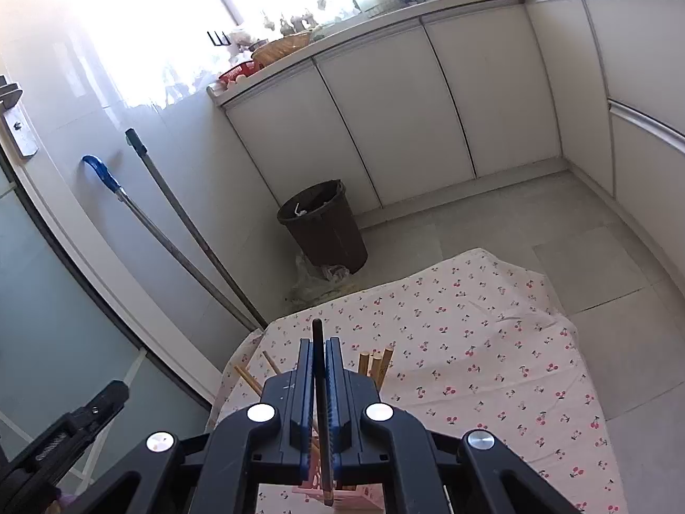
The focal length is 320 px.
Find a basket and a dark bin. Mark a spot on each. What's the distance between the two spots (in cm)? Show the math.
Basket: at (283, 47), depth ≈ 100.8 cm
Dark bin: at (326, 232), depth ≈ 105.8 cm
Difference in the image plane ≈ 73.7 cm
Depth difference = 105.8 − 100.8 = 5.0 cm
Straight-line distance = √(difference in the image plane² + depth difference²) = √(73.7² + 5.0²) = 73.9 cm
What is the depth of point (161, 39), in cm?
82.6
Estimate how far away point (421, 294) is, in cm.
56.1
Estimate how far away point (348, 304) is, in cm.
62.8
